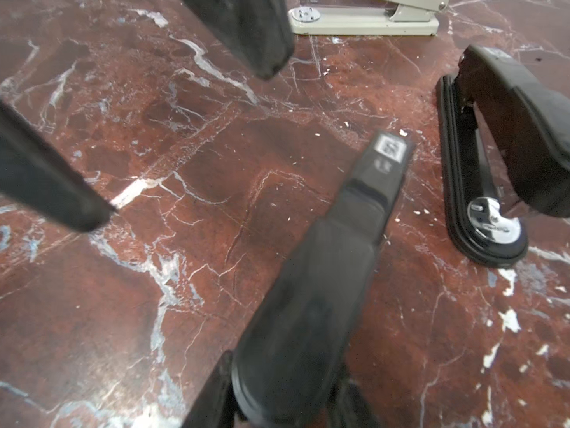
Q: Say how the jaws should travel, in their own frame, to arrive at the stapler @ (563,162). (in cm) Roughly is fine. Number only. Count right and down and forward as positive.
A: [12, -6, 4]
